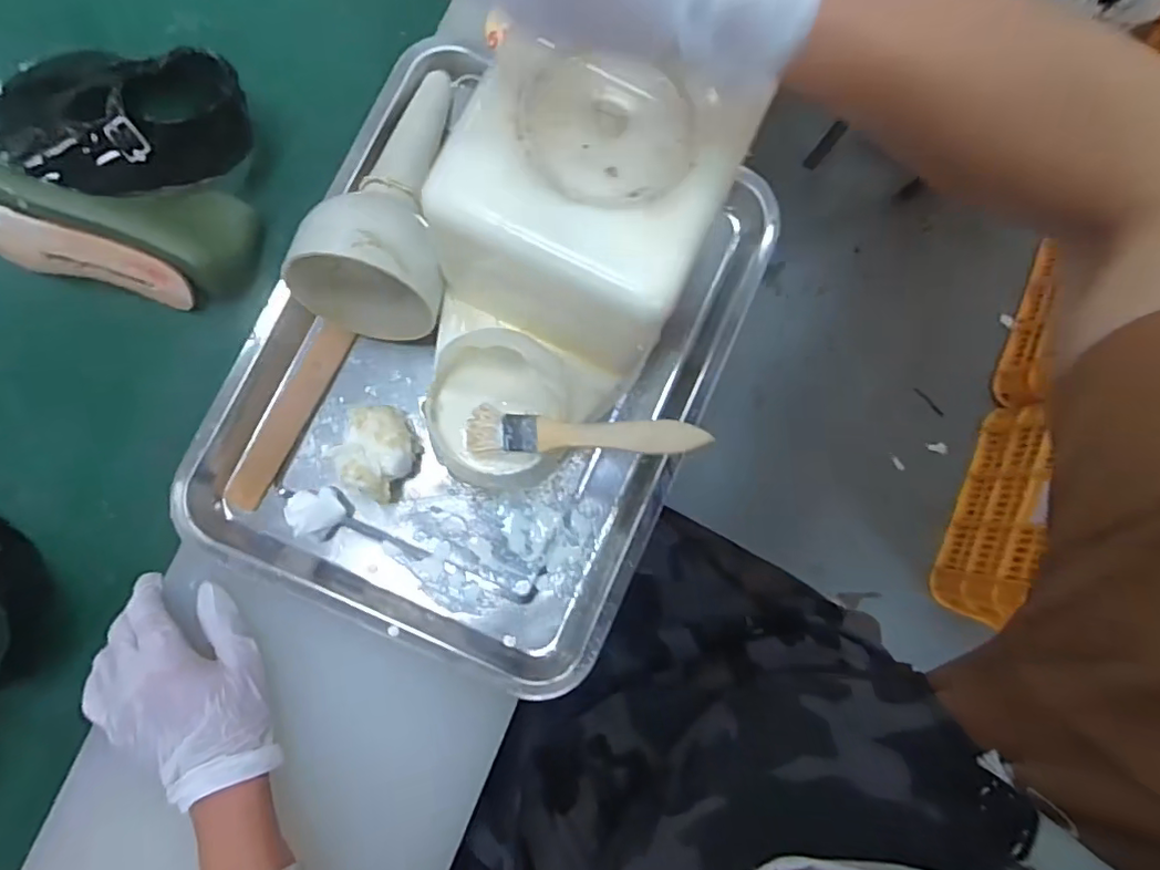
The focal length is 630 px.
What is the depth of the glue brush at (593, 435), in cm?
35.4
